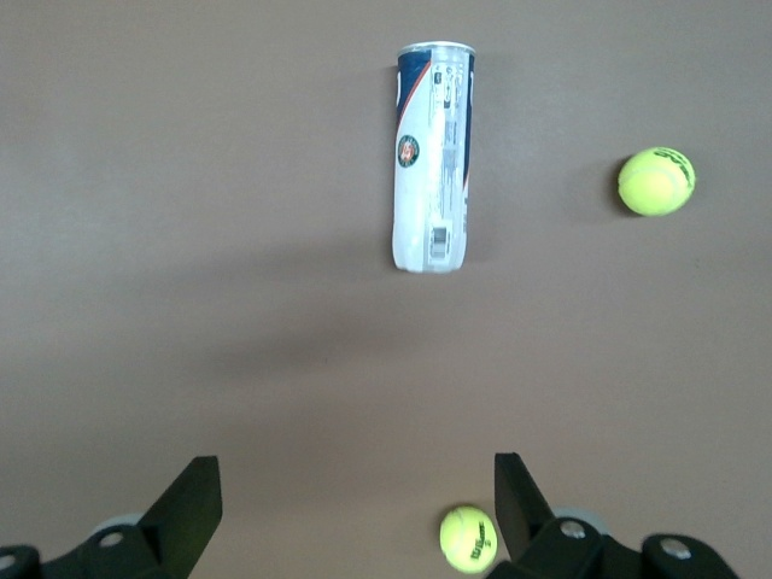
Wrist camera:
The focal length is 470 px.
### Looking down the gripper's axis, how far ahead of the tips is the can at (436, 71) in inches?
11.2 inches

### Is the can at (436, 71) leftward or rightward of the gripper?
right

### Give the vertical distance between the gripper's pointing direction and the can at (436, 71) in the hand-mounted camera view. Answer in inches.
8.9 inches up

